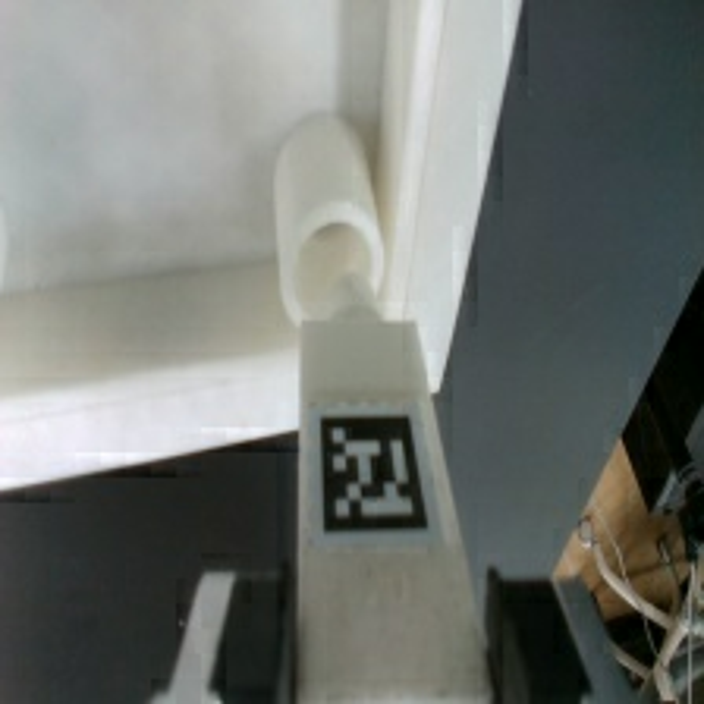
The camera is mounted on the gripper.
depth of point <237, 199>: 0.17 m.
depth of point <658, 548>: 2.55 m.
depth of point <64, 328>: 0.16 m.
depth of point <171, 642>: 0.30 m.
